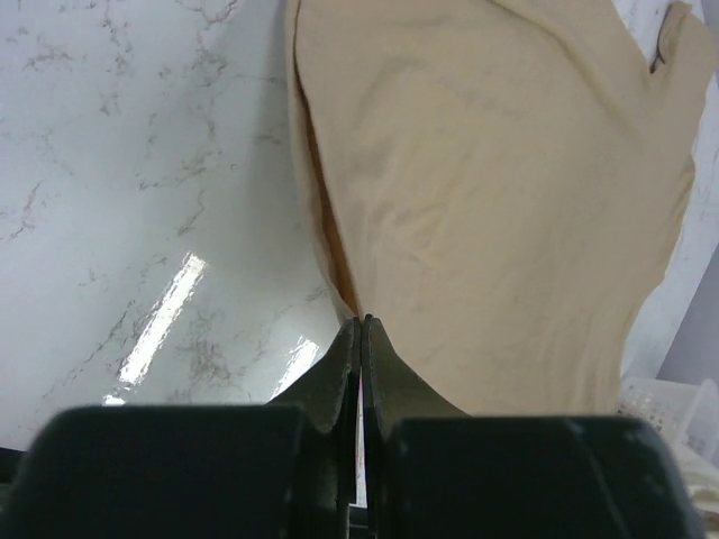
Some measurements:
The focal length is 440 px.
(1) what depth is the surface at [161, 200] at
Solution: ~237 mm
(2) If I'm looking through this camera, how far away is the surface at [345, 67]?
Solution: ~279 mm
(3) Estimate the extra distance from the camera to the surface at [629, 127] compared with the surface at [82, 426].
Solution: ~475 mm
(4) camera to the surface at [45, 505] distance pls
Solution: ~29 mm
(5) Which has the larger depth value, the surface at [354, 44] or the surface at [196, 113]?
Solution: the surface at [354, 44]
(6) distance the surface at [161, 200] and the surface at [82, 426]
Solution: ~229 mm
